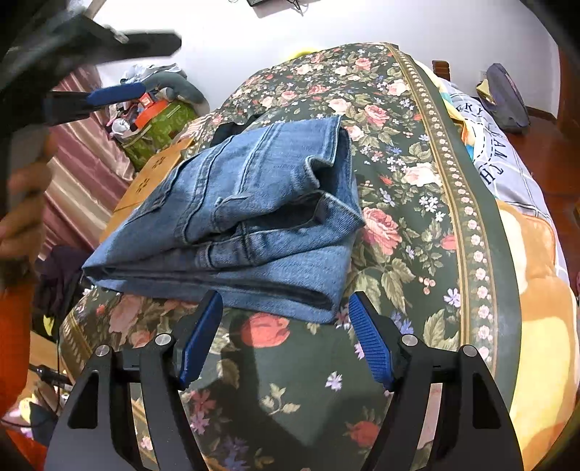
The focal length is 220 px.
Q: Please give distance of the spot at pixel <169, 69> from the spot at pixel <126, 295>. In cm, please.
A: 183.4 centimeters.
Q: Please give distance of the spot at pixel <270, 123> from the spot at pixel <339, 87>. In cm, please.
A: 21.0 centimeters.
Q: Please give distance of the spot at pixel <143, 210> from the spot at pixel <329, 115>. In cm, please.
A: 33.0 centimeters.
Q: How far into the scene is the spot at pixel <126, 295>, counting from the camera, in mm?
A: 174 millimeters.
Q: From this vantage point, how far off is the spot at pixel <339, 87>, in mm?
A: 418 millimeters.
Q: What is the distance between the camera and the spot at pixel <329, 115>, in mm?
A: 343 millimeters.
